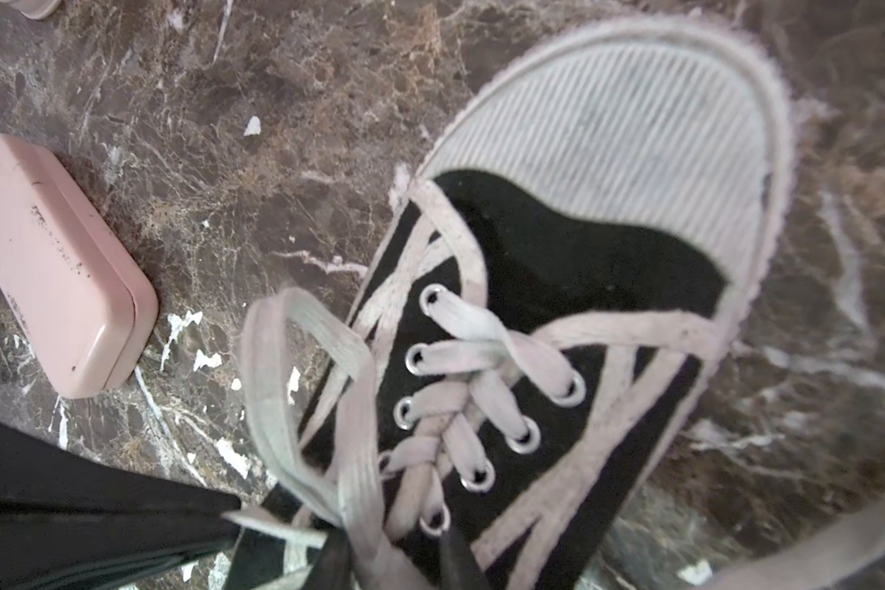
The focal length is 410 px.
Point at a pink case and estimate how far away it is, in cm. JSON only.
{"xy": [81, 297], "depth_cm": 20.7}
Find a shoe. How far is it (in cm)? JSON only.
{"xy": [569, 267], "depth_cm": 9.9}
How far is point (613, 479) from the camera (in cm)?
9.0
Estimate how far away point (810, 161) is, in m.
0.10
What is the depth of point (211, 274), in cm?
20.7
